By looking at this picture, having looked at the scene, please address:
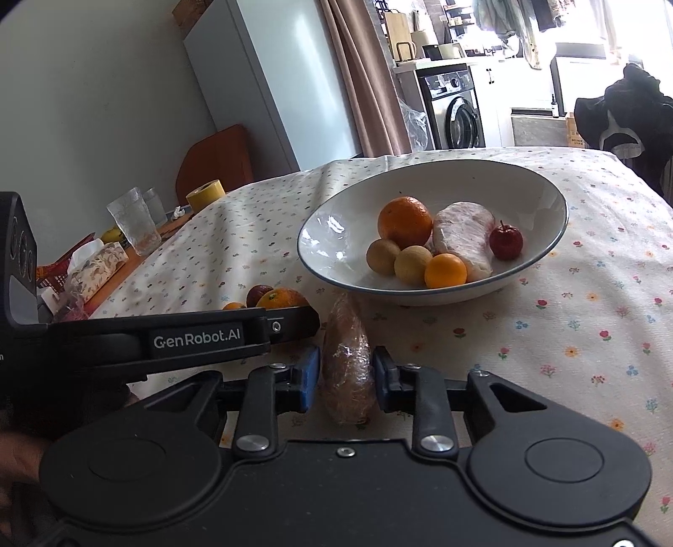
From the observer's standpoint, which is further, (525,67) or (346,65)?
(525,67)

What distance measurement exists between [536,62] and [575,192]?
5.902ft

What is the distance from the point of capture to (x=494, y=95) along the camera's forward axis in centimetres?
182.7

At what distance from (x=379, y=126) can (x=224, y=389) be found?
1.244 m

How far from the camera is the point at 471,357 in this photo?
14.8cm

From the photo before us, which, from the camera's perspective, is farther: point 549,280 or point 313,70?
point 313,70

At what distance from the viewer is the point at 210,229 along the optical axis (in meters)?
0.451

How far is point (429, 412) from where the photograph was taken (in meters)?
0.069

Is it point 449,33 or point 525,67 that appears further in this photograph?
point 449,33

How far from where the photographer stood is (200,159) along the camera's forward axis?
1.152 metres

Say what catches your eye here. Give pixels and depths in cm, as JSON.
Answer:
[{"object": "small red apple", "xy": [504, 240], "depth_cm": 18.4}, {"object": "yellow tape roll", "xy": [206, 196], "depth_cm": 55.8}, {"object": "white bowl", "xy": [344, 227], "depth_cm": 26.5}, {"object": "tissue pack", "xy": [97, 265], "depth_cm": 45.1}]

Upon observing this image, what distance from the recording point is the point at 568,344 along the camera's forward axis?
130 millimetres

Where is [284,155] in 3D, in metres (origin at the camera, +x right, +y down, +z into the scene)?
(-0.211, -0.426, 1.021)

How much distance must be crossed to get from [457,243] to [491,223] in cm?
4.8

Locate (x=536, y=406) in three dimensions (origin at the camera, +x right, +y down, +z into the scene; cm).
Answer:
(4.9, 3.3, 6.5)

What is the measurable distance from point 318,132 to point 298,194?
2.340 feet

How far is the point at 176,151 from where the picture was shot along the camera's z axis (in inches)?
46.05

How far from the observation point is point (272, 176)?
113.6 cm
